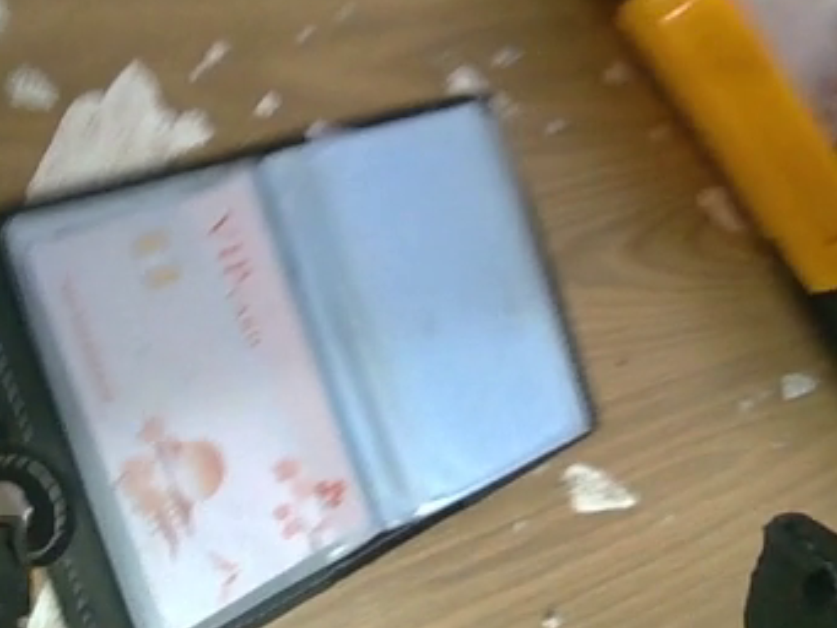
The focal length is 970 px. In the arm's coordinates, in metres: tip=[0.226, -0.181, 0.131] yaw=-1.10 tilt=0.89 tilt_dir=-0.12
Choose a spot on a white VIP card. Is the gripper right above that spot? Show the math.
White VIP card: at (180, 347)
Where the gripper would land: (71, 542)
Gap right in the image ≈ 0.024 m
Gap up in the image ≈ 0.039 m
Image right, in the arm's axes = (cos(yaw), sin(yaw)) = (cos(-1.10), sin(-1.10)) = (0.454, -0.891)
Image up, in the arm's axes = (-sin(yaw), cos(yaw)) = (0.891, 0.454)
Move = gap right × image right + gap up × image up = 0.024 × (0.454, -0.891) + 0.039 × (0.891, 0.454) = (0.046, -0.004) m
New position = tip + move = (0.226, -0.181) + (0.046, -0.004) = (0.272, -0.185) m
Distance to move = √(0.046² + (-0.004)²) = 0.046 m
Lined up (within 0.02 m)? 0.046 ≥ 0.02, so no
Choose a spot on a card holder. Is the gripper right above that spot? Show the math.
Card holder: at (357, 199)
Where the gripper would land: (71, 542)
Gap right in the image ≈ 0.068 m
Gap up in the image ≈ 0.079 m
Image right, in the arm's axes = (cos(yaw), sin(yaw)) = (cos(-1.10), sin(-1.10)) = (0.454, -0.891)
Image up, in the arm's axes = (-sin(yaw), cos(yaw)) = (0.891, 0.454)
Move = gap right × image right + gap up × image up = 0.068 × (0.454, -0.891) + 0.079 × (0.891, 0.454) = (0.101, -0.025) m
New position = tip + move = (0.226, -0.181) + (0.101, -0.025) = (0.327, -0.206) m
Distance to move = √(0.101² + (-0.025)²) = 0.104 m
Lined up (within 0.02 m)? 0.104 ≥ 0.02, so no
